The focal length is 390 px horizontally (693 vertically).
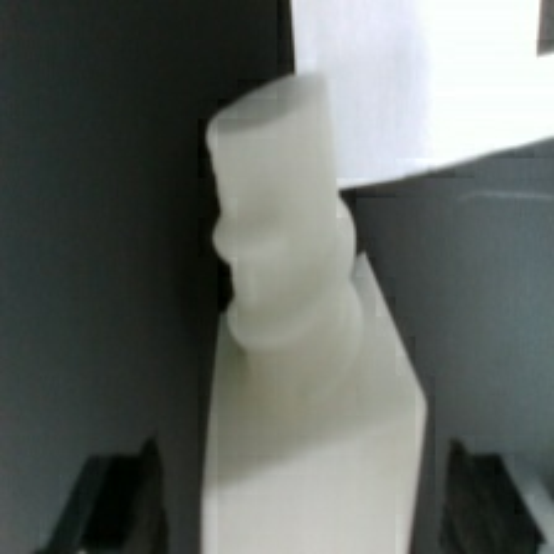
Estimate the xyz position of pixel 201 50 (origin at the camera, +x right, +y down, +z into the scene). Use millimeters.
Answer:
(-17, -27, 84)

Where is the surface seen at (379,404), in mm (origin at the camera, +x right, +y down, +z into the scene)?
(18, 14, 72)

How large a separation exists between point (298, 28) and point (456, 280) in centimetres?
5.2

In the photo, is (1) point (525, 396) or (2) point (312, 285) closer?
(2) point (312, 285)

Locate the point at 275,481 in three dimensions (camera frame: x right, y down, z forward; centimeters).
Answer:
(-0.1, 2.2, 7.2)

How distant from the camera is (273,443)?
0.240ft

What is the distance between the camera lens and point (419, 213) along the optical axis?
0.304 feet

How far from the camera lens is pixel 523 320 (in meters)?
0.101

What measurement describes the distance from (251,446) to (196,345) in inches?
1.21

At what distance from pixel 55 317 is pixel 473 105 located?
0.101 m

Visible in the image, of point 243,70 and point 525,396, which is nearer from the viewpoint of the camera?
point 243,70

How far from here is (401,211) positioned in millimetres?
92

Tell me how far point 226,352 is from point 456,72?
0.202 ft

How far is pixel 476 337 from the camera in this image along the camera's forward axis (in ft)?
0.332

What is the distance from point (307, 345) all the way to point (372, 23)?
0.133 ft

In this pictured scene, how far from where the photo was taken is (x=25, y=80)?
0.271 ft

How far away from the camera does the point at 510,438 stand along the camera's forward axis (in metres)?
0.109

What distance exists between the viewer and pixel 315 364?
76 millimetres

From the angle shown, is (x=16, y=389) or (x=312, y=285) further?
(x=16, y=389)

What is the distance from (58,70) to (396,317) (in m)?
0.084

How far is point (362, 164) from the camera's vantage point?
8.9 centimetres
